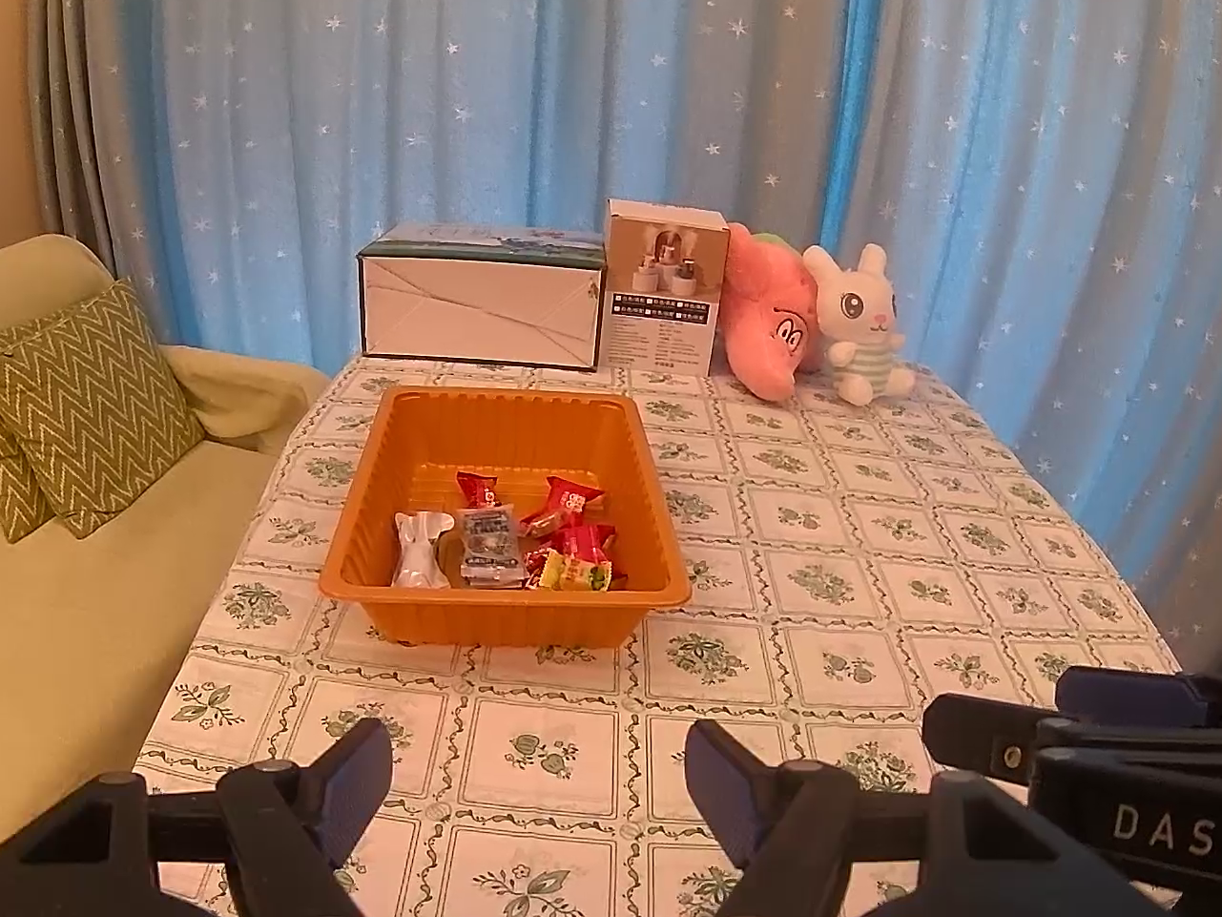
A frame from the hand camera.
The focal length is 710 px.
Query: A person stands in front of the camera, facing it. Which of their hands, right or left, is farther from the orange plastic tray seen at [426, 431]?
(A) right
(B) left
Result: B
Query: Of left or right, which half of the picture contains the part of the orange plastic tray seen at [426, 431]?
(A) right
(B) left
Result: B
